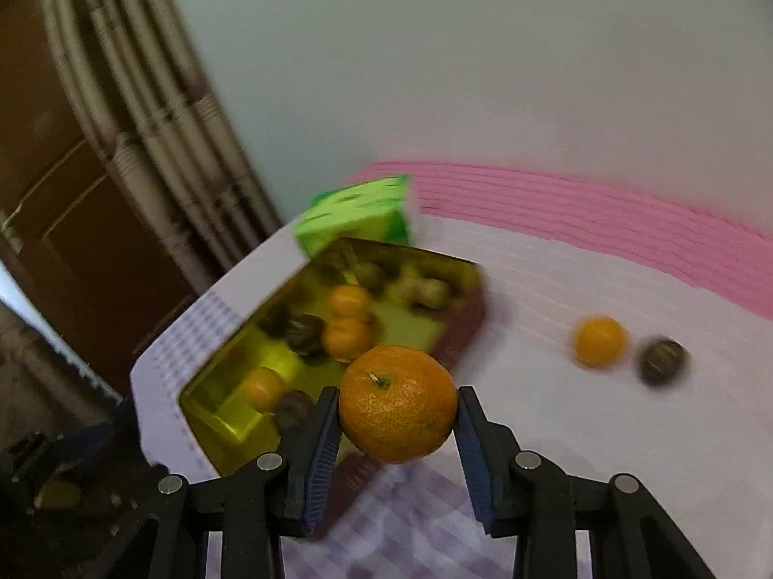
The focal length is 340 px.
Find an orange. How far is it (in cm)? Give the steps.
Location: (397, 403)
Edge pixels: (338, 404), (456, 404)
Size in the image = 456 - 338 = 118 px
Actual size ≈ 3.7 cm
Depth = focal length · actual size / size in the image = 340 · 3.7 / 118 = 10.7 cm
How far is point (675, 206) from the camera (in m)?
0.292
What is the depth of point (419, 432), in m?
0.097
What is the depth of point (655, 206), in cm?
30.4
